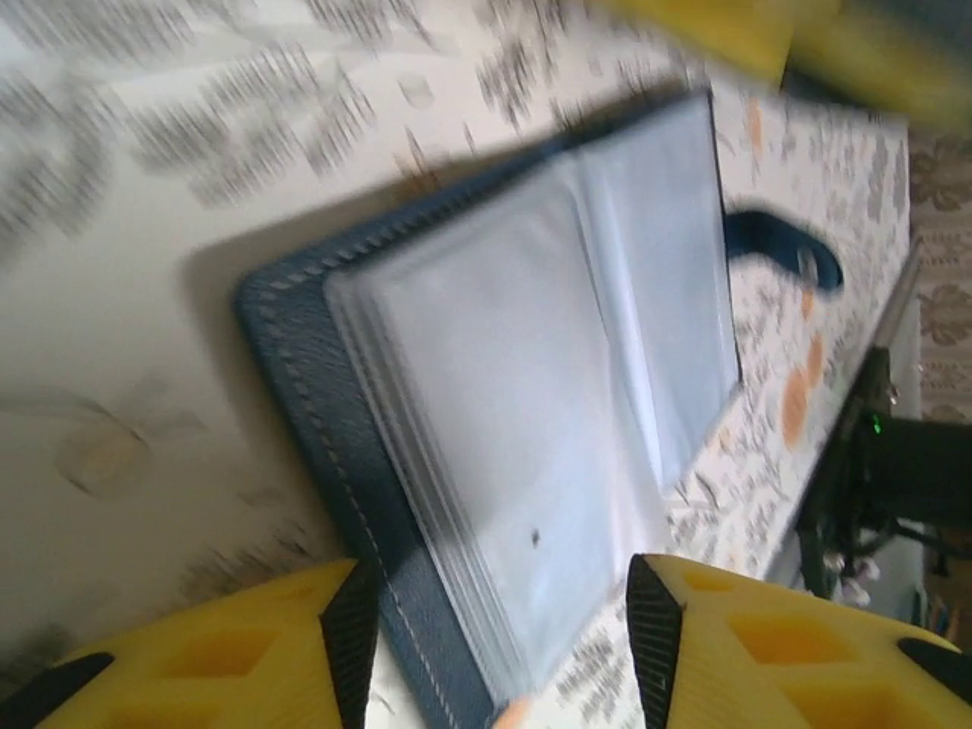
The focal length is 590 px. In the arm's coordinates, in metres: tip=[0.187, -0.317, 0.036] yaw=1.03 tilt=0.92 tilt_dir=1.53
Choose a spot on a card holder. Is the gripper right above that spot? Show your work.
Card holder: pixel (491, 410)
Where the gripper would land: (429, 556)
Offset right in the picture ≈ 0.014 m
Offset up in the picture ≈ 0.025 m
Picture right, in the arm's axes = (cos(yaw), sin(yaw)) = (cos(1.03), sin(1.03)) = (0.515, 0.857)
Picture up, in the arm's axes = (-sin(yaw), cos(yaw)) = (-0.857, 0.515)
Move = offset right × picture right + offset up × picture up = 0.014 × (0.515, 0.857) + 0.025 × (-0.857, 0.515) = (-0.014, 0.025) m
Target = tip + move = (0.187, -0.317) + (-0.014, 0.025) = (0.173, -0.292) m
Length of the move = √((-0.014)² + 0.025²) = 0.029 m
Lined up (within 0.02 m)? 0.029 ≥ 0.02, so no
